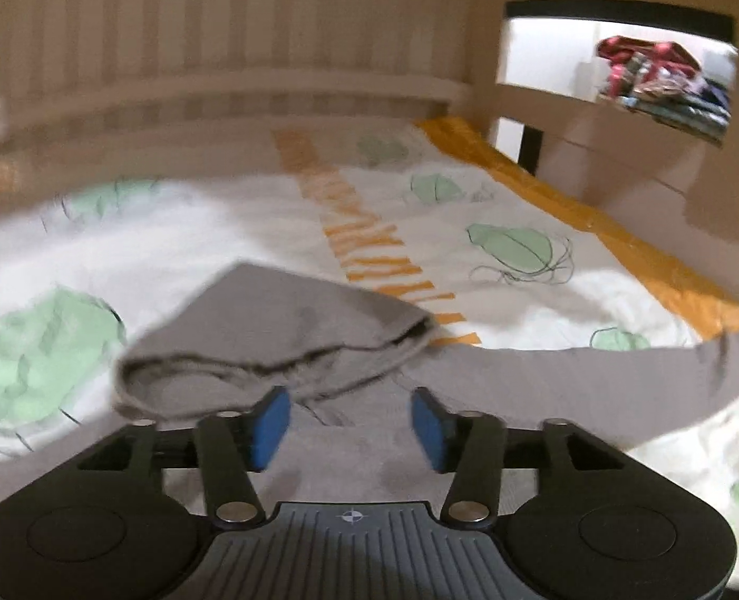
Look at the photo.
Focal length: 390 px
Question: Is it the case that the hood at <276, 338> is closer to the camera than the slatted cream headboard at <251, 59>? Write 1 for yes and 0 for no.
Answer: 1

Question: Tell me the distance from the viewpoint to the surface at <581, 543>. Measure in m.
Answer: I'd estimate 0.048 m.

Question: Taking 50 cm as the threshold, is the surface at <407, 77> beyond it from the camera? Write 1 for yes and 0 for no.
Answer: 1

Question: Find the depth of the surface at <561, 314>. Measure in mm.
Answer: The depth is 407 mm.

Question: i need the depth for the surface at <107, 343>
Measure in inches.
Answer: Roughly 12.7 in from the viewpoint.

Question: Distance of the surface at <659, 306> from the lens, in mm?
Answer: Around 428 mm.

